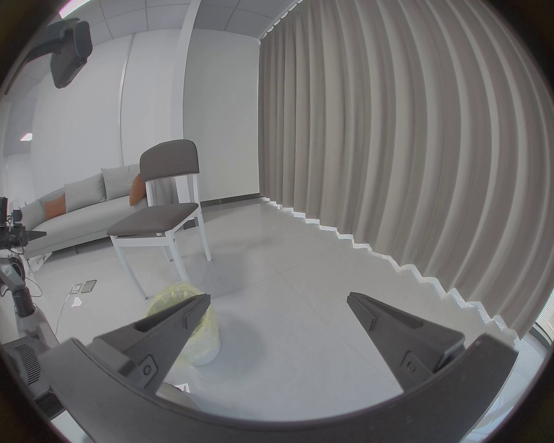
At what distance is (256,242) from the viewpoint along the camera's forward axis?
123.3 centimetres

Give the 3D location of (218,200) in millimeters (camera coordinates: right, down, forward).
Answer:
(-922, -337, 2274)

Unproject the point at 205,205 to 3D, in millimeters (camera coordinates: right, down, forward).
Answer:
(-1112, -254, 2191)

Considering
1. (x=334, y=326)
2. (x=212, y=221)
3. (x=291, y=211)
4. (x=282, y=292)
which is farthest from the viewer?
(x=291, y=211)

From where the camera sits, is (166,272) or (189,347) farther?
(166,272)

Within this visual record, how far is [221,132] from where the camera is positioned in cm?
193.2

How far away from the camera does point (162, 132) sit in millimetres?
1163

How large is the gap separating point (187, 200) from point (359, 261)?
1641 mm

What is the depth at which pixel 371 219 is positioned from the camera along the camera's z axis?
1.037 m

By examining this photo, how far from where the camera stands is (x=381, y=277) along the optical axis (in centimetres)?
79.3

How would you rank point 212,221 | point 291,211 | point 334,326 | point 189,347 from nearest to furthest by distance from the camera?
point 189,347
point 334,326
point 212,221
point 291,211

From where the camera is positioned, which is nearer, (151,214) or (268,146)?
(151,214)

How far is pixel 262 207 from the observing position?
6.941 feet

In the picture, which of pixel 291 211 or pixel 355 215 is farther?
pixel 291 211

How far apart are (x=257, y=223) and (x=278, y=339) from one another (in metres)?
1.212

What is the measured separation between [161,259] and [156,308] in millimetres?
778

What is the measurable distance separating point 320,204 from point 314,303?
1.060 m

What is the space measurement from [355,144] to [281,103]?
47.08 inches

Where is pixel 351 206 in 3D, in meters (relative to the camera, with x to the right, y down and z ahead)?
(0.633, -0.135, 1.176)

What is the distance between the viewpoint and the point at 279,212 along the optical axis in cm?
192.3

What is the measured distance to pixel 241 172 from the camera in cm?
228.7

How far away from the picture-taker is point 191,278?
0.820m

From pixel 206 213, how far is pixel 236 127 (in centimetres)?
136.3
